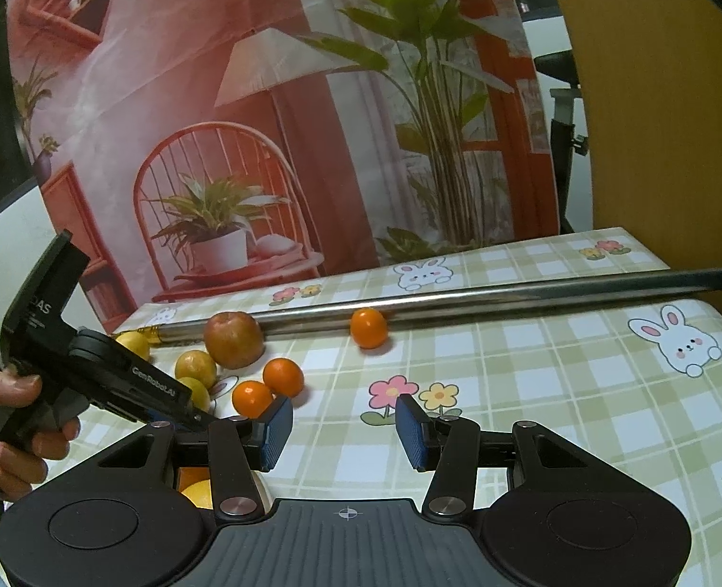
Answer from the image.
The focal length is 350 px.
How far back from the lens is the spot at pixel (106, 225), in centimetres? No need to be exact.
Estimated at 73 cm.
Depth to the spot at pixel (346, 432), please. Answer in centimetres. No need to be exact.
26 cm.
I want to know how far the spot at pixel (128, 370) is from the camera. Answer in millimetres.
I'd estimate 179 mm.
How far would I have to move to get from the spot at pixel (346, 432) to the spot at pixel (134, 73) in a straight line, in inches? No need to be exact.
About 32 in apart.
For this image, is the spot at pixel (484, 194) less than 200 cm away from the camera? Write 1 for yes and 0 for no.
1
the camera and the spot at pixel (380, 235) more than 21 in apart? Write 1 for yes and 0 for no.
1
